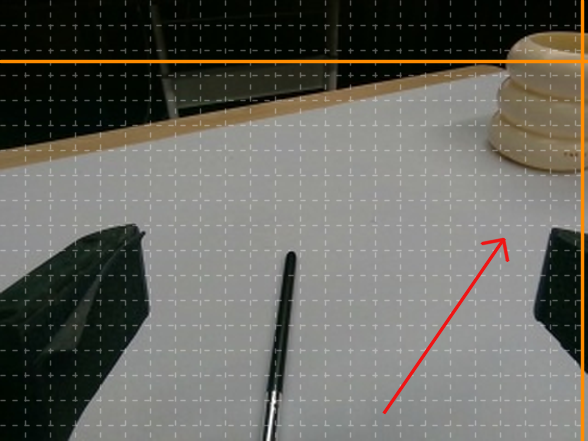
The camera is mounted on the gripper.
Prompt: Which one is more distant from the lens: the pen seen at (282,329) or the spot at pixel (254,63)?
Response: spot at pixel (254,63)

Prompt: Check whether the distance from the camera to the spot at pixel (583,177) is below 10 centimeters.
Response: No

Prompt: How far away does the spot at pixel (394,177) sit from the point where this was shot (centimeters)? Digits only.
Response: 35.3

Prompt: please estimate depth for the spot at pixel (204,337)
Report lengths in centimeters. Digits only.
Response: 21.8

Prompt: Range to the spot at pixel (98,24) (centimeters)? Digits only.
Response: 151.4

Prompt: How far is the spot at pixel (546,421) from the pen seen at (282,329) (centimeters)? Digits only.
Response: 13.1

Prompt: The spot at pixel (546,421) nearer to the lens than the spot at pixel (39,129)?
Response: Yes

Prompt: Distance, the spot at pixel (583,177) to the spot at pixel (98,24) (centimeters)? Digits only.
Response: 168.9

